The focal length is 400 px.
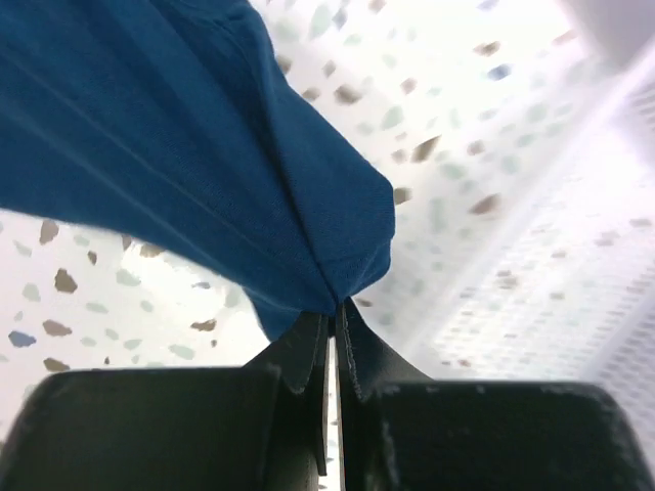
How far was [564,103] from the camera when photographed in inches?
13.84

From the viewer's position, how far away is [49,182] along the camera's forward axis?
267 millimetres

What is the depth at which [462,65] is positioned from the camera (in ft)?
1.085

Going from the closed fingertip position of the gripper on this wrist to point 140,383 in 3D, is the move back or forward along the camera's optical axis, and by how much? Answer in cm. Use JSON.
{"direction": "back", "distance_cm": 11.6}

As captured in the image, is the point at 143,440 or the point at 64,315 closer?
the point at 143,440

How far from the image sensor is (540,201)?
1.190 feet

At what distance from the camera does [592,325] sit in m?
0.394

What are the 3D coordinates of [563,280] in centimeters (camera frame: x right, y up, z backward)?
(21.7, -2.8, -38.0)

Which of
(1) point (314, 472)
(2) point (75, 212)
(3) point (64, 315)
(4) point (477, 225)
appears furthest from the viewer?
(4) point (477, 225)

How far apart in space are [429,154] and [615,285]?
233 mm

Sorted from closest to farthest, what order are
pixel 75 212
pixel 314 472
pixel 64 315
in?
pixel 314 472 < pixel 75 212 < pixel 64 315

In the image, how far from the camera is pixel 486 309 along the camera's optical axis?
0.371 meters

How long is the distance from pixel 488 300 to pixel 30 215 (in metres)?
0.379

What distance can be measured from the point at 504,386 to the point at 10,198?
0.344 meters

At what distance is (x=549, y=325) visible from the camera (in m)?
0.386

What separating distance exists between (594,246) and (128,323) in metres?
0.421

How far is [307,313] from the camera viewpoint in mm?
117

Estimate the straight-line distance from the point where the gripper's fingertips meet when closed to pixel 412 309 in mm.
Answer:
225

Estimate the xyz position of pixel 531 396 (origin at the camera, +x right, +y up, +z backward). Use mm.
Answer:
(16, -12, -33)

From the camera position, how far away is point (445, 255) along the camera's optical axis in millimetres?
357

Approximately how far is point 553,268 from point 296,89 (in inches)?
11.09

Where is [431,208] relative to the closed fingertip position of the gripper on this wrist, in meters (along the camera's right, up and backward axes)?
(0.084, 0.056, -0.198)

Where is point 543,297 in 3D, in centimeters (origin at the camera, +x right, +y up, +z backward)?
(19.7, -4.3, -37.9)

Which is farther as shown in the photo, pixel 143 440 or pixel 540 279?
pixel 540 279

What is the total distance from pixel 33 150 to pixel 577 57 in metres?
0.427

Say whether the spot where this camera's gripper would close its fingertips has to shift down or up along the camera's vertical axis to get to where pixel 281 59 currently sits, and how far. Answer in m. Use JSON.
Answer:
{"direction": "up", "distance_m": 0.164}
